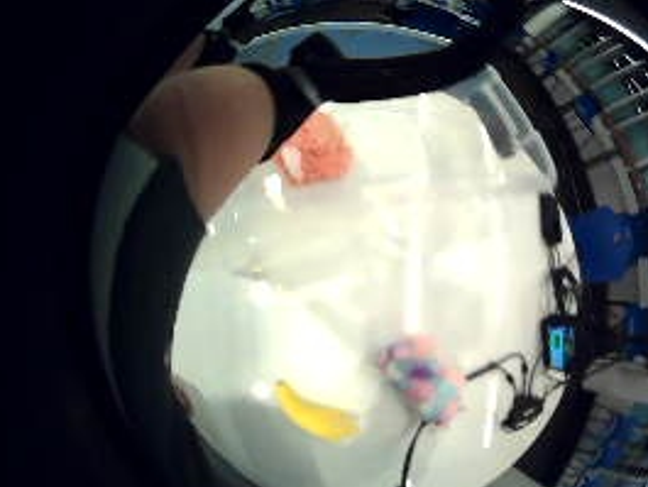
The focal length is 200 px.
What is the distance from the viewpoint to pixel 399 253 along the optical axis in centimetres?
25.5

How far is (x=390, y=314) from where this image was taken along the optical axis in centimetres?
24.2

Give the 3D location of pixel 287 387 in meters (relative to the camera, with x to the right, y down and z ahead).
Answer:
(-0.071, 0.193, 0.237)

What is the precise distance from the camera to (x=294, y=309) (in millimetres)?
259

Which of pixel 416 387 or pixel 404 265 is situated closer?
pixel 416 387

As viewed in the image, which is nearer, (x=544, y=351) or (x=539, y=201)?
(x=544, y=351)

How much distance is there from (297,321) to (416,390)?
173mm

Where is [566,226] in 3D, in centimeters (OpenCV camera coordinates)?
(58.1, -6.0, 22.9)

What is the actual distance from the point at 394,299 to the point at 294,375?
177mm

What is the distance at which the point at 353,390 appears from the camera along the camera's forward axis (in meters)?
0.226

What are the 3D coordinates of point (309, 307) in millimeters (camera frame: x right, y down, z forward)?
(-23, 81, 258)

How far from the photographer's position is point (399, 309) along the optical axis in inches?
9.53

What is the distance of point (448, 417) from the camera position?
15.2cm

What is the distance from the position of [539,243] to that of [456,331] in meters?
0.282

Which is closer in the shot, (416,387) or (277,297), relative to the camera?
(416,387)

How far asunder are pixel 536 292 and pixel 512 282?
8.3 centimetres

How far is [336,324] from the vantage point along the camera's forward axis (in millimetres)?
249

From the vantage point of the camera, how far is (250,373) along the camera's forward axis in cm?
24.8

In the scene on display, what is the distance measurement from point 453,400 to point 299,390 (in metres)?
0.206

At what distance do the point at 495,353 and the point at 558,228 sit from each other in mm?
328

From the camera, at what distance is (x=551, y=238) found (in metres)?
0.223
